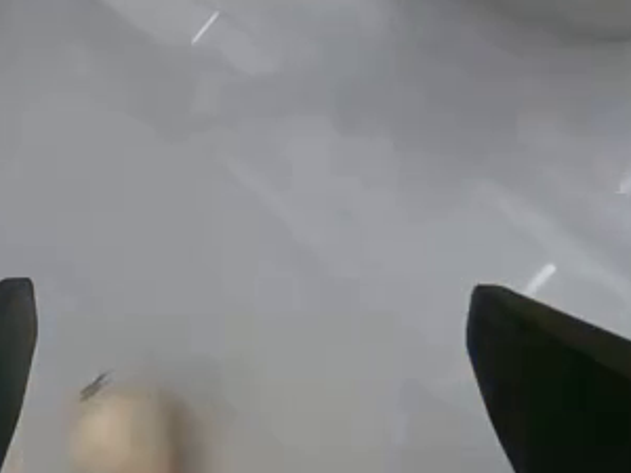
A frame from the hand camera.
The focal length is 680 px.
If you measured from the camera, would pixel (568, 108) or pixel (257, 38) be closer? pixel (568, 108)
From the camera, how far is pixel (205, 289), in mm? 285
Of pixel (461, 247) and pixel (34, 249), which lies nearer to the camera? pixel (461, 247)
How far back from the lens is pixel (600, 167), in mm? 251
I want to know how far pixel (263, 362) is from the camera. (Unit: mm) 270
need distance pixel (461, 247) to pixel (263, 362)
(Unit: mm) 86
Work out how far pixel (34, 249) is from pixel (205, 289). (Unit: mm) 97
